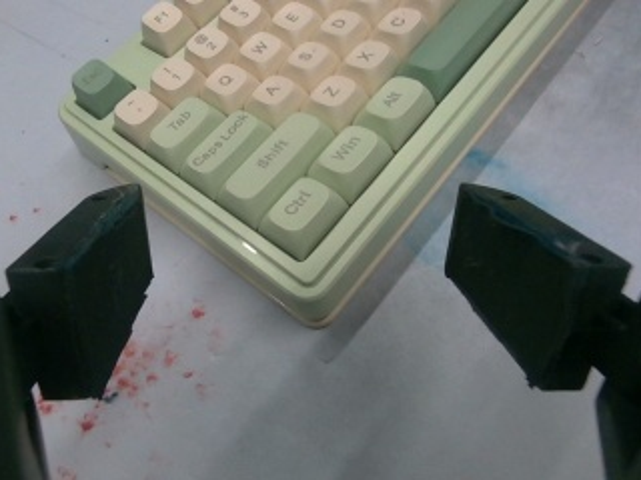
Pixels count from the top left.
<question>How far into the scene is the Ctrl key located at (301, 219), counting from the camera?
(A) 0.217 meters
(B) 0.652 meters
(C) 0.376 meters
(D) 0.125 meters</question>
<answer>D</answer>
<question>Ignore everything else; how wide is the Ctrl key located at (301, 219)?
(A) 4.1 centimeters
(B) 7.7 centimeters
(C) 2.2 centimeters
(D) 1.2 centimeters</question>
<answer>C</answer>
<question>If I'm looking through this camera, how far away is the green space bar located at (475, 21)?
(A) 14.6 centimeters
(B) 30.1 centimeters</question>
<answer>A</answer>
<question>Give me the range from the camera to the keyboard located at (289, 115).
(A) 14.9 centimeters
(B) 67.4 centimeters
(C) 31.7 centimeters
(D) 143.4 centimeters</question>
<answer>A</answer>
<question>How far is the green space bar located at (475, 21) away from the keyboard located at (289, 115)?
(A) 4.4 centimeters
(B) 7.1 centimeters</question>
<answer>B</answer>
